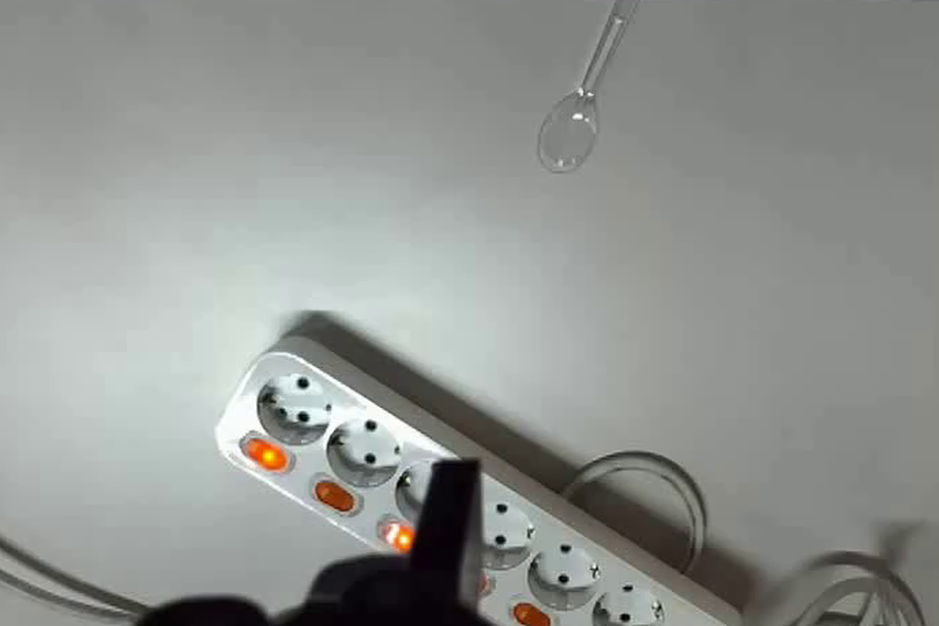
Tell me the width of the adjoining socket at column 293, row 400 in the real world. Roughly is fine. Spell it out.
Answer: four centimetres
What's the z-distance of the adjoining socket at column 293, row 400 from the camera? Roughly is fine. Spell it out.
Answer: fifty-three centimetres
